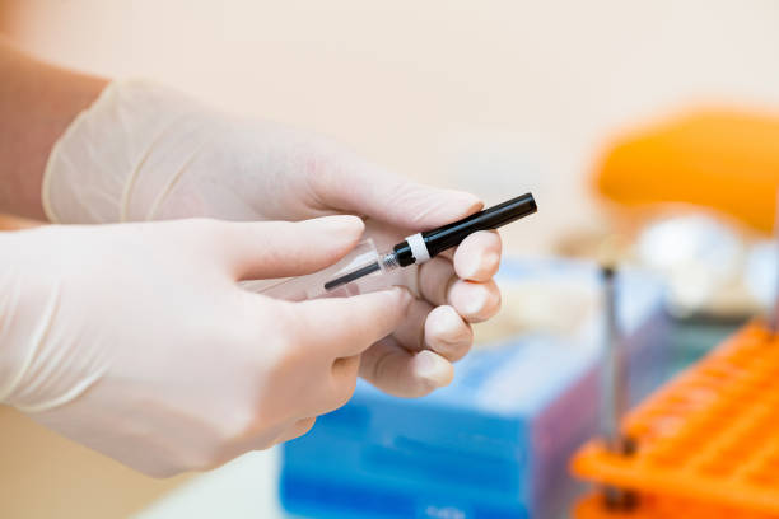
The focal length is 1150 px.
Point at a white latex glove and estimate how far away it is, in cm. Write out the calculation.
Location: (276, 182)
Edge pixels: (78, 121), (498, 304)
Span in pixels = √((498 - 78)² + (304 - 121)²) = 458 px
Actual span ≈ 17.5 cm
Distance from the camera = focal length × actual span / span in pixels = 1150 × 17.5 / 458 = 43.9 cm
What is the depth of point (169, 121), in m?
0.454
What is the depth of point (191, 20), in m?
0.525
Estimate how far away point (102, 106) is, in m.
0.461
